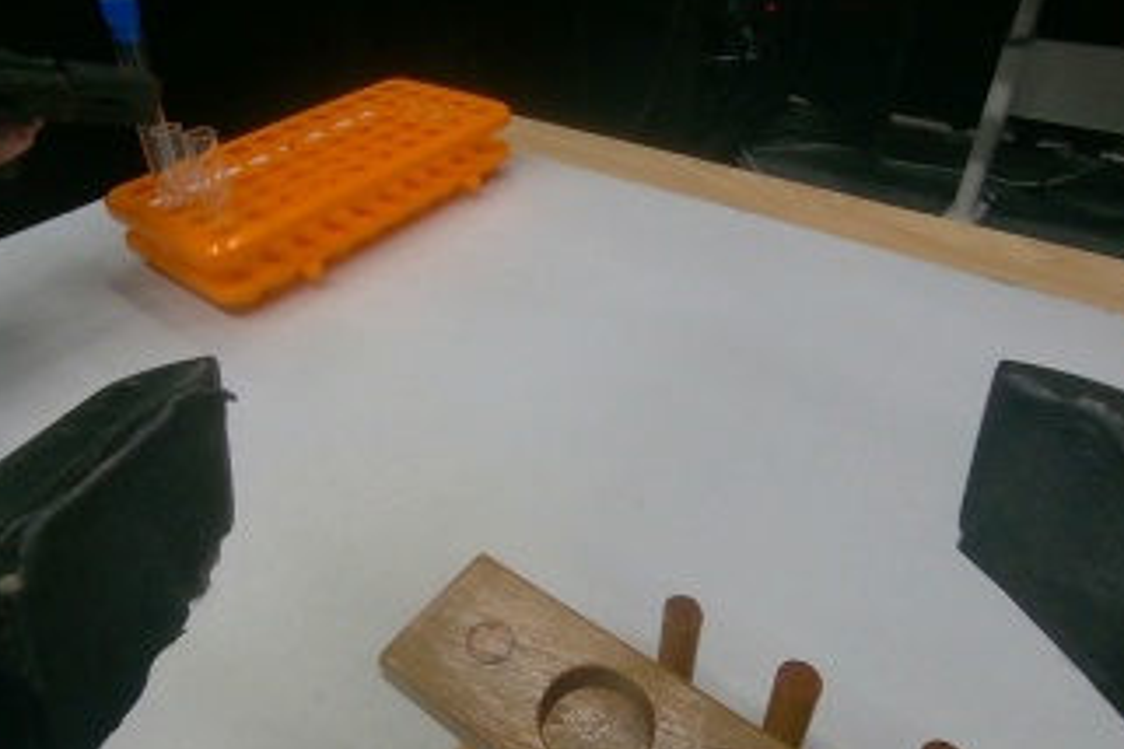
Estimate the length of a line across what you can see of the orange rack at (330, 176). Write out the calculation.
True span: about 24.6 cm
Opposite edges: (148, 261), (508, 114)
Span in pixels = sqrt((508 - 148)^2 + (261 - 114)^2) = 389 px
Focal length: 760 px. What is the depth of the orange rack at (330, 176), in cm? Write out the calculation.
Distance from the camera = focal length * true span / span in pixels = 760 * 24.6 / 389 = 48.1 cm
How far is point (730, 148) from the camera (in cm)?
195.1
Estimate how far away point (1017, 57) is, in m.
1.42
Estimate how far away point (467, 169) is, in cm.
51.1
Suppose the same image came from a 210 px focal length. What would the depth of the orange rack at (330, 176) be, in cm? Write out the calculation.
Distance from the camera = focal length * true span / span in pixels = 210 * 24.6 / 389 = 13.3 cm
